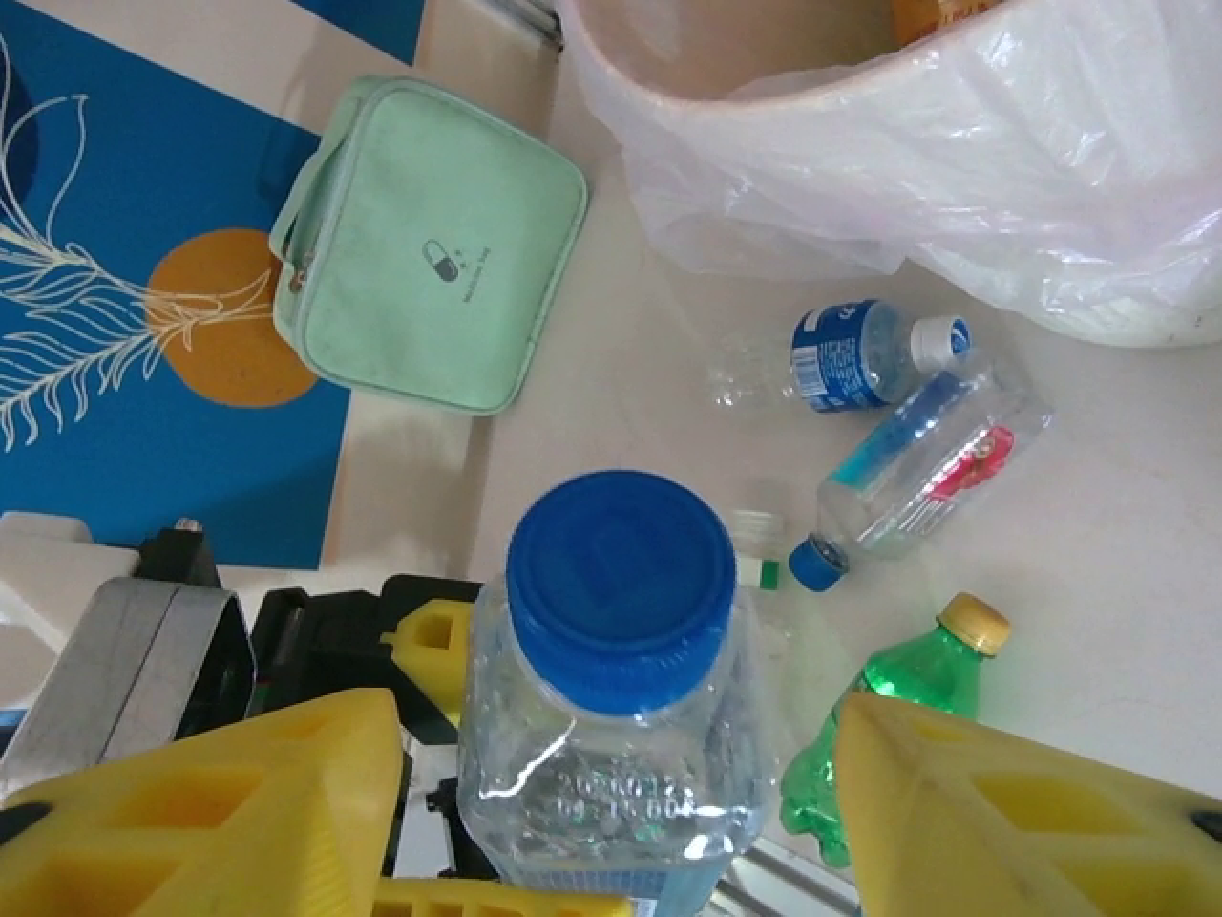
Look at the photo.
Input: Treated as a south-up map, would the blue-labelled bottle at (x=854, y=354) lie to the south of the yellow cap at (x=969, y=619)? Answer in JSON.
Output: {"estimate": "yes"}
Input: Starting from the middle of the photo, should the arm slide left or right to touch the yellow cap at (x=969, y=619)? Answer in JSON.
Output: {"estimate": "right"}
